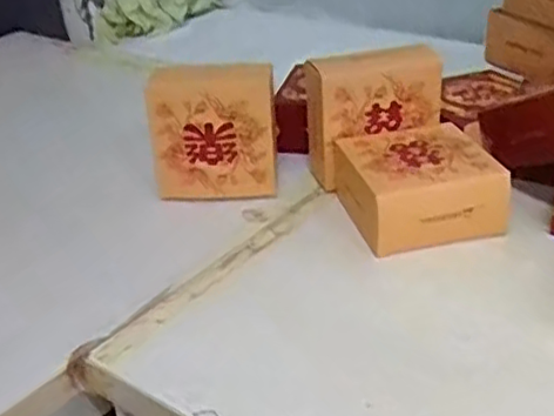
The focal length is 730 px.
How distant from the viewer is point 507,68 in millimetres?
699

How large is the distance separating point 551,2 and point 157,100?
0.344 m

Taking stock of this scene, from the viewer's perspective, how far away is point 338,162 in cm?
59.7

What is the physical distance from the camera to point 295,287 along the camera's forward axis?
0.513 m

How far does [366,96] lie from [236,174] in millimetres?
125

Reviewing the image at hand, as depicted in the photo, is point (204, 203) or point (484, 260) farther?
point (204, 203)

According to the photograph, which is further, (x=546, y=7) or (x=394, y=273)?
(x=546, y=7)

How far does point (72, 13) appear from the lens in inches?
42.82

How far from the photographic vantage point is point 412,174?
0.532 metres

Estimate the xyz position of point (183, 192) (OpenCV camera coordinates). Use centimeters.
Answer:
(-8.0, -1.4, 62.8)

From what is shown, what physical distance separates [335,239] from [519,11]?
28.4 cm

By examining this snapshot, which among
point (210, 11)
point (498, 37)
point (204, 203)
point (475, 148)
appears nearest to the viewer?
point (475, 148)

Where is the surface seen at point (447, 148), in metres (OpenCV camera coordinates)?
(0.130, -0.045, 0.560)

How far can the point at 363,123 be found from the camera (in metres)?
0.598

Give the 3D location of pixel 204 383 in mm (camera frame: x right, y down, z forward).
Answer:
(-42, 101, 423)

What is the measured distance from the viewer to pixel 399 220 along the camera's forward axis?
51.5 cm

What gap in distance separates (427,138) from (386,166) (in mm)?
53

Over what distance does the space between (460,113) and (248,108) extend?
179mm

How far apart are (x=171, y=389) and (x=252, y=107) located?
25.7 centimetres

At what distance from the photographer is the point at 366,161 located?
0.557m

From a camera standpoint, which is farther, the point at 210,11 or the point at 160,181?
the point at 210,11

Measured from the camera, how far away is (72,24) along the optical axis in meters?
1.100

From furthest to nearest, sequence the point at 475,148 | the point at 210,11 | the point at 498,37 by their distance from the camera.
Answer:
the point at 210,11 → the point at 498,37 → the point at 475,148
